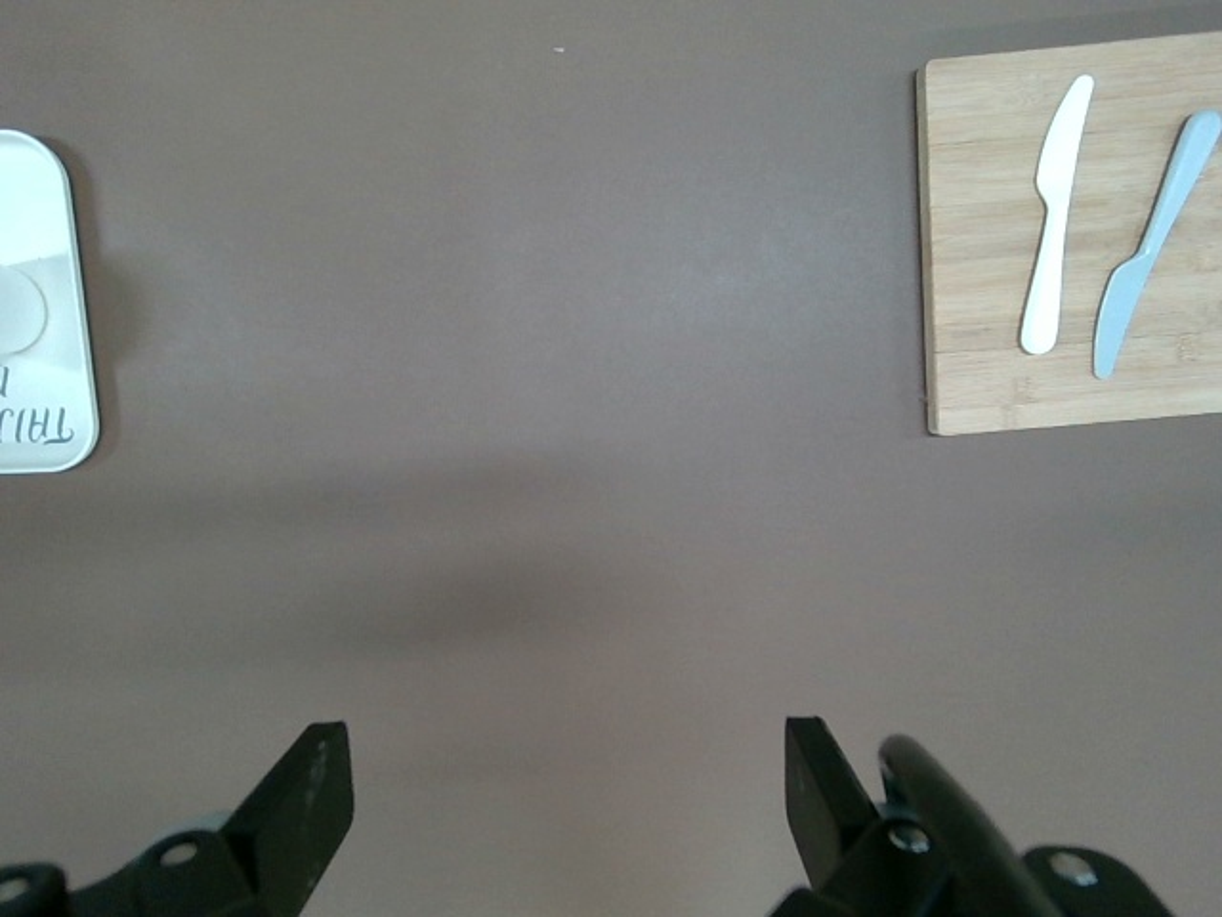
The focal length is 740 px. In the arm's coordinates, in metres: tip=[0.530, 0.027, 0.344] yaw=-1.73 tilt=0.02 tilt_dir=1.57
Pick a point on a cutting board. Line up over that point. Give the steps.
Cutting board: pixel (974, 287)
Where the gripper would land: (604, 488)
Error right in the picture ~ 0.244 m
Error up in the picture ~ 0.131 m
Picture right, in the arm's axes = (cos(yaw), sin(yaw)) = (cos(-1.73), sin(-1.73)) = (-0.159, -0.987)
Picture up, in the arm's axes = (-sin(yaw), cos(yaw)) = (0.987, -0.159)
Move = error right * picture right + error up * picture up = 0.244 * (-0.159, -0.987) + 0.131 * (0.987, -0.159) = (0.091, -0.262) m
New position = tip + move = (0.530, 0.027) + (0.091, -0.262) = (0.621, -0.235) m
Distance to move = sqrt(0.091**2 + (-0.262)**2) = 0.277 m
Lined up already (within 0.02 m)? 0.277 >= 0.02, so no
